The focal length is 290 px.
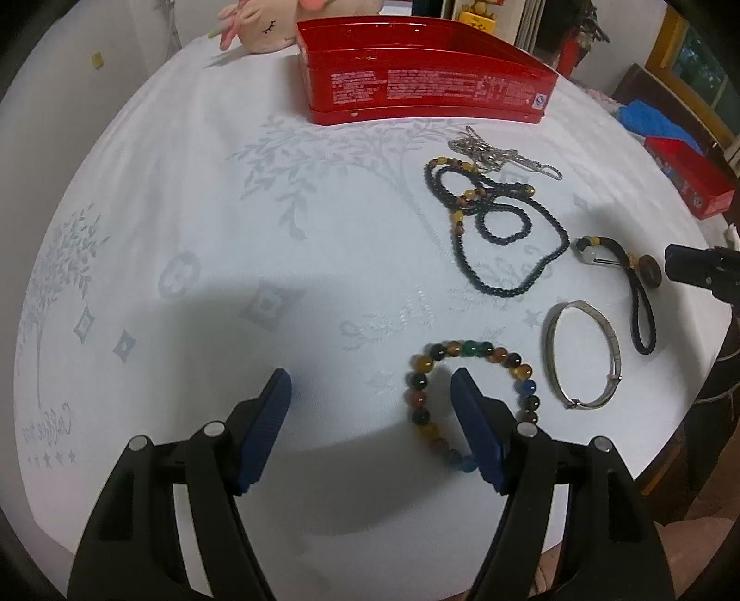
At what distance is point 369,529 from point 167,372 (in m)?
0.13

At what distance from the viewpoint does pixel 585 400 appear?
0.12 metres

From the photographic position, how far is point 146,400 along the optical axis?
0.369 ft

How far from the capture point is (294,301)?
0.14 m

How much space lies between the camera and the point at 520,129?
0.21m

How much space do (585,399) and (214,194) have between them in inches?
10.47

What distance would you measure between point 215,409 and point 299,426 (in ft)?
0.14

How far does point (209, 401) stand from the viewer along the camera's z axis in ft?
0.38

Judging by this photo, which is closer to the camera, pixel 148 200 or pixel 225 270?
pixel 225 270

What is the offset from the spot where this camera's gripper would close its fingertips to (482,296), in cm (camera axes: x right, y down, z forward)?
(5.8, -3.9, 0.8)

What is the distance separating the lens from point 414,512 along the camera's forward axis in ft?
0.32

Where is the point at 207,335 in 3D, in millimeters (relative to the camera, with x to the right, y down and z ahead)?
(-84, 16, 129)

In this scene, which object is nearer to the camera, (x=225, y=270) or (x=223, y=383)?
(x=223, y=383)

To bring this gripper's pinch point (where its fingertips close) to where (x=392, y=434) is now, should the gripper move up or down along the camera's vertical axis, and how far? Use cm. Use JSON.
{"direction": "down", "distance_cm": 2.1}

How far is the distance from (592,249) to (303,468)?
212 millimetres

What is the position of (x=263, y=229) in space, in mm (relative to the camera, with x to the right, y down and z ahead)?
(-63, -43, 154)

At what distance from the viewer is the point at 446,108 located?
20.4cm

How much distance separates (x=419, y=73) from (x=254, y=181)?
0.506ft

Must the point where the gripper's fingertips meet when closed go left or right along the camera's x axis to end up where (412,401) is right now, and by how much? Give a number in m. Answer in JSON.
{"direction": "right", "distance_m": 0.018}

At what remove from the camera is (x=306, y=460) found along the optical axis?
0.351ft

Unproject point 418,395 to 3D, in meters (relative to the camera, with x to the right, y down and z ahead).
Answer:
(0.021, 0.039, 0.117)

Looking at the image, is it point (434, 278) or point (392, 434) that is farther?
point (434, 278)

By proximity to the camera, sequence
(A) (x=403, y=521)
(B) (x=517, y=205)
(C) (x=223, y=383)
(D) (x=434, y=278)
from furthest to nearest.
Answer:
(B) (x=517, y=205)
(D) (x=434, y=278)
(C) (x=223, y=383)
(A) (x=403, y=521)

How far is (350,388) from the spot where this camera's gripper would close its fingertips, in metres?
0.01

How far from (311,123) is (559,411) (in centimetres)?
26.7

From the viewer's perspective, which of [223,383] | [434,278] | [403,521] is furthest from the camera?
[434,278]

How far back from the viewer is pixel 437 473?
0.344 feet
